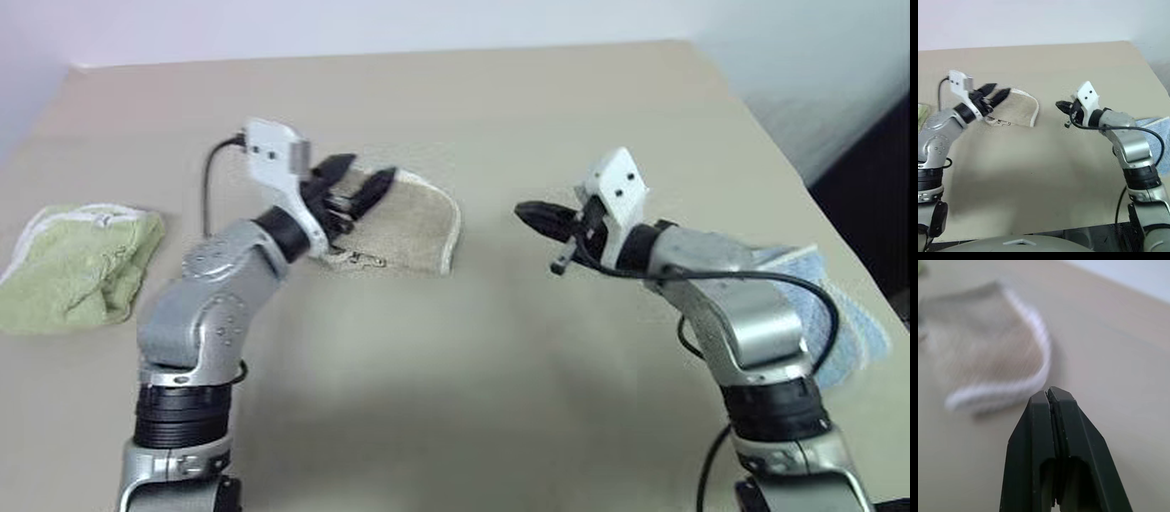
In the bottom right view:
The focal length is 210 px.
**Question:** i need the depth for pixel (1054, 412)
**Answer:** 7cm

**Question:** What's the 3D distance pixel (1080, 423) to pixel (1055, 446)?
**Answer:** 1cm

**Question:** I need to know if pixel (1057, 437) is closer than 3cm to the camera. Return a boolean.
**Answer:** False

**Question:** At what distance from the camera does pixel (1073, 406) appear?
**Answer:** 7cm

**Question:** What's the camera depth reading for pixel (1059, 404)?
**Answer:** 7cm

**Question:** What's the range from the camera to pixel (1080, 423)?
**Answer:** 7cm

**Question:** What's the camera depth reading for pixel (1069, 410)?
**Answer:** 7cm

